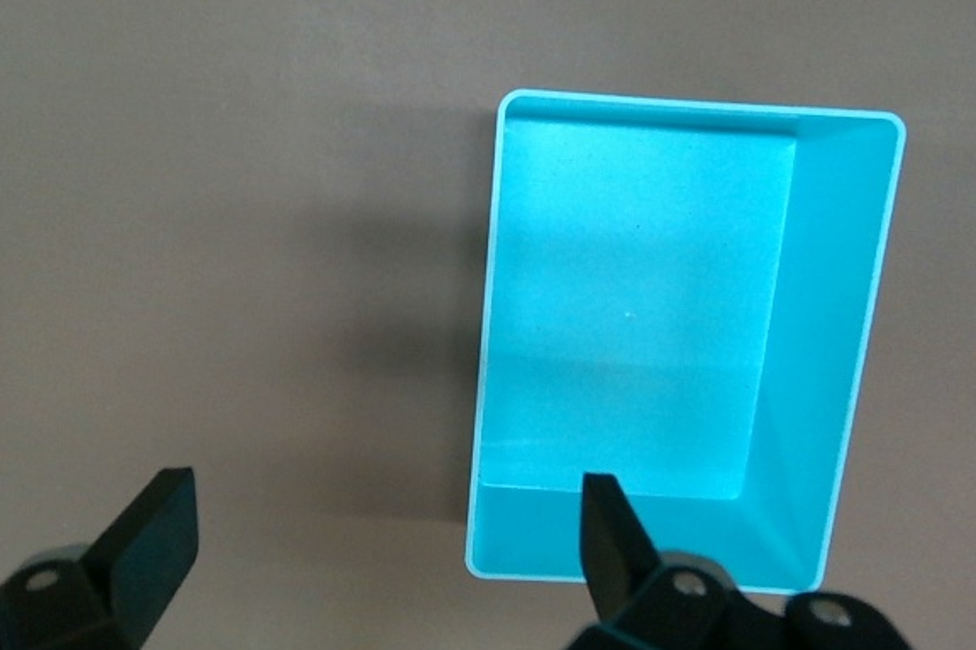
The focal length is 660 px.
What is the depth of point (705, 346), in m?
0.511
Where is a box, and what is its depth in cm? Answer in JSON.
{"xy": [637, 334], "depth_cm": 51.0}
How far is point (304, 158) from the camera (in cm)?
48.6
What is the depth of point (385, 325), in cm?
51.0
